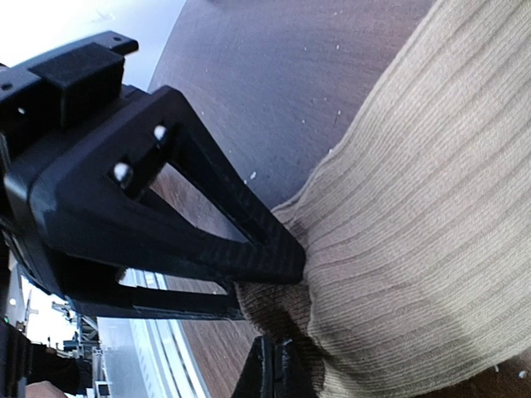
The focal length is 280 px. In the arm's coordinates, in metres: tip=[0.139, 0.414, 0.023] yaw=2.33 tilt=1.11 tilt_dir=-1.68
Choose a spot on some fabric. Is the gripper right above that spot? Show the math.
Fabric: pixel (410, 219)
Going straight down, the gripper lands at: (294, 344)
Error right in the picture ≈ 0.051 m
Error up in the picture ≈ 0.038 m
Picture right, in the arm's axes = (cos(yaw), sin(yaw)) = (cos(2.33), sin(2.33)) = (-0.688, 0.725)
Picture up, in the arm's axes = (-sin(yaw), cos(yaw)) = (-0.725, -0.688)
Move = error right × picture right + error up × picture up = 0.051 × (-0.688, 0.725) + 0.038 × (-0.725, -0.688) = (-0.063, 0.011) m
Goal = tip + move = (0.139, 0.414) + (-0.063, 0.011) = (0.076, 0.425) m
Length of the move = √((-0.063)² + 0.011²) = 0.064 m
Lined up (within 0.02 m)? 0.064 ≥ 0.02, so no
